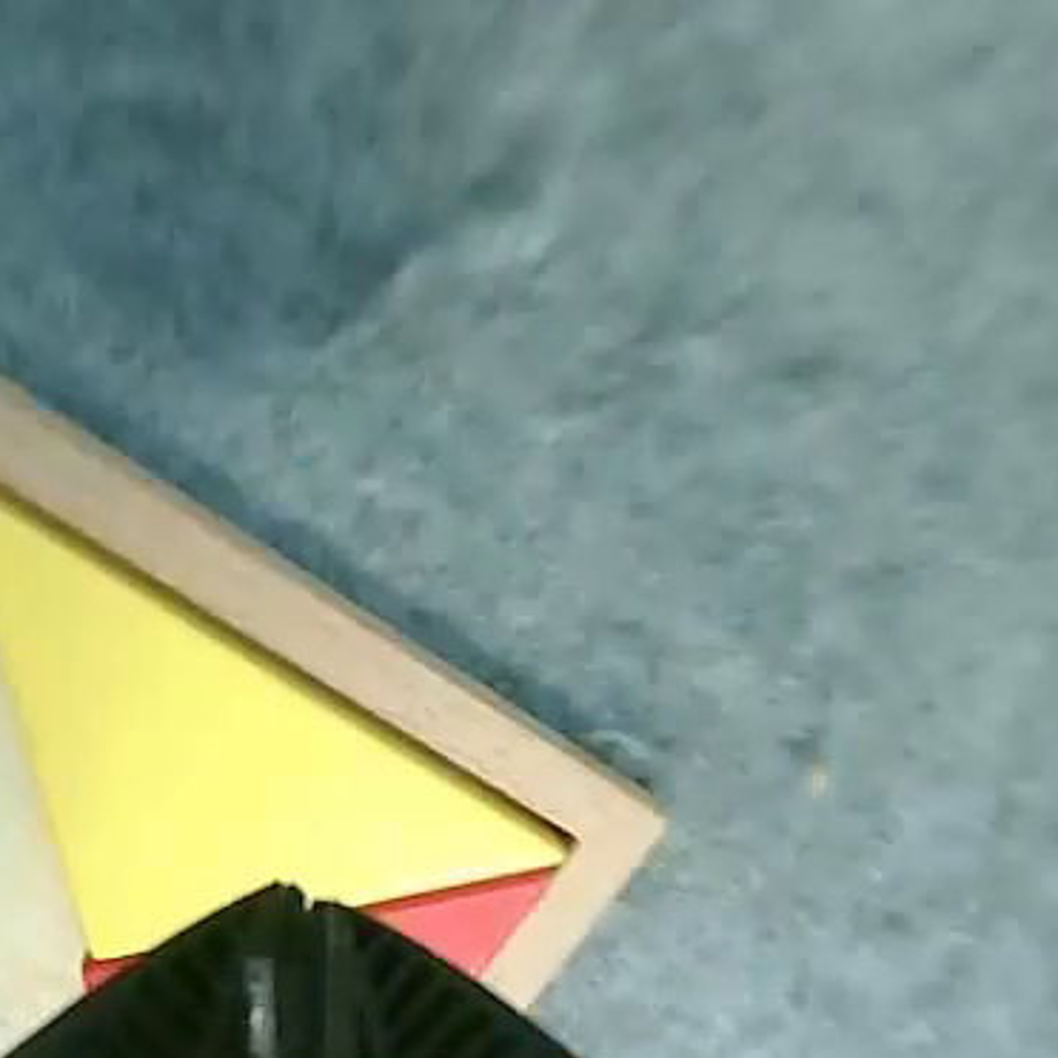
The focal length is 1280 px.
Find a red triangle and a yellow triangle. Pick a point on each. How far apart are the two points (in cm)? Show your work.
Red triangle: pixel (466, 922), depth ≈ 18.2 cm
Yellow triangle: pixel (218, 737), depth ≈ 17.2 cm
Offset in the image plane ≈ 4.3 cm
Depth offset = 18.2 − 17.2 = 1.0 cm
Distance = √(offset in the image plane² + depth offset²) = √(4.3² + 1.0²) = 4.4 cm
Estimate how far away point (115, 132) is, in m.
0.157
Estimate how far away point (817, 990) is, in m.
0.197
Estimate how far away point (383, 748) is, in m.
0.174
